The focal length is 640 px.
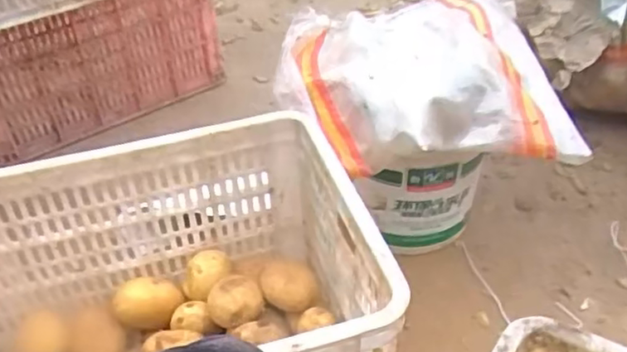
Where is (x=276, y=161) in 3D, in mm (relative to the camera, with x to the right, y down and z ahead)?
(-48, -18, 824)

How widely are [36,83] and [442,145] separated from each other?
810 mm

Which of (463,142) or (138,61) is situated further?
(138,61)

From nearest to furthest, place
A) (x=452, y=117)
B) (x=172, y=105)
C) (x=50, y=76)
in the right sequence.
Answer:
(x=452, y=117) < (x=50, y=76) < (x=172, y=105)

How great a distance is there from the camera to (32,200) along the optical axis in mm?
758

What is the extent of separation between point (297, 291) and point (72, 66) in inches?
26.44

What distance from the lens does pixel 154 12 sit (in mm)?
1177

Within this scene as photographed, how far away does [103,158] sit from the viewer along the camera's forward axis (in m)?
0.749

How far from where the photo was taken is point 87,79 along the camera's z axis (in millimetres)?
1233

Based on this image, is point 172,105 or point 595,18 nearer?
point 595,18

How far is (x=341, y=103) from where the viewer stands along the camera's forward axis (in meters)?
0.808

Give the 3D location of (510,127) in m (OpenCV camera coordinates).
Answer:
(0.234, -0.057, 0.758)

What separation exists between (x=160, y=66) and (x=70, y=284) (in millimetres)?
506

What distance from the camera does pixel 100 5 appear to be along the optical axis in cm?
111.0

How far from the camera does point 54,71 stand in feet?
3.906

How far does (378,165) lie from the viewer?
2.637 ft

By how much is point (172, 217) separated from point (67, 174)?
0.149 m

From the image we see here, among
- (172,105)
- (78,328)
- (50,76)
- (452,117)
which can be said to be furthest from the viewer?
(172,105)

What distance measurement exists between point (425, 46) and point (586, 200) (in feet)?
1.574

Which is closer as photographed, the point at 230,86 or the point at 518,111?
the point at 518,111

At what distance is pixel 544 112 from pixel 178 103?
842 mm

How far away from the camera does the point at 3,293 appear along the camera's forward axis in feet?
2.807

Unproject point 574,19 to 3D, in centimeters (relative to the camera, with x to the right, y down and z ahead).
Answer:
(40.8, -24.5, 99.5)
